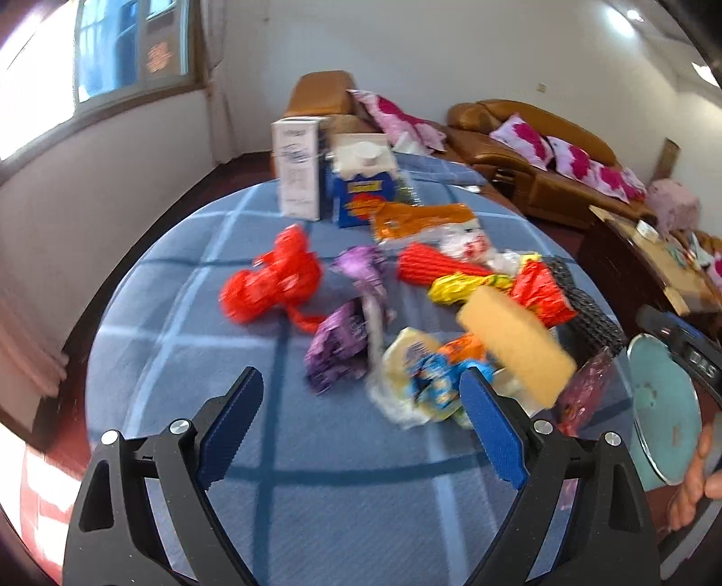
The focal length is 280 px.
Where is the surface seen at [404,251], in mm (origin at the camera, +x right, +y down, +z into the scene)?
(42, -44, 263)

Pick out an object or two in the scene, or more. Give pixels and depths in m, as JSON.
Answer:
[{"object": "blue-yellow packet", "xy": [429, 383], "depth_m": 0.143}, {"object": "blue checked cloth", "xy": [190, 343], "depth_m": 0.200}, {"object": "orange packet", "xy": [420, 221], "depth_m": 0.327}, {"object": "yellow sponge", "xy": [515, 343], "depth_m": 0.143}, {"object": "white carton", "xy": [298, 167], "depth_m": 0.299}, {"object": "red bag", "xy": [271, 280], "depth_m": 0.204}]

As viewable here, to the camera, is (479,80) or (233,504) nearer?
(233,504)

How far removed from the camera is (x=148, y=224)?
1.292 metres

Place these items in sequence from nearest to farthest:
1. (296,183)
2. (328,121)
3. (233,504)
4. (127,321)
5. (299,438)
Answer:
(233,504), (299,438), (127,321), (328,121), (296,183)

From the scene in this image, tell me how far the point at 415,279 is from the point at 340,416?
0.478ft

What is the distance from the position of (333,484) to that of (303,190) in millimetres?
307

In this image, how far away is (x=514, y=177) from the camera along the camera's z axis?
1.502 m

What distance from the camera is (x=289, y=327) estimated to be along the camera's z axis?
0.731 ft

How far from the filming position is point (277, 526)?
110 mm

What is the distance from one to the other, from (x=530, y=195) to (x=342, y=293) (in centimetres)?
189.9

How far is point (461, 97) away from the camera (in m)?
1.902

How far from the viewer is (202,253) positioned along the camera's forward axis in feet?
0.932

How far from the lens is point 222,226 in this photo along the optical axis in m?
0.324

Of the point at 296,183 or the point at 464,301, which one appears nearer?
the point at 464,301

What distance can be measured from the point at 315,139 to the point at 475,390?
0.946ft

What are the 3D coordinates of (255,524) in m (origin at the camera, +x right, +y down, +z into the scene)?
(-0.060, 0.128, 0.109)

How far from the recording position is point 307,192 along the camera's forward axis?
320 mm
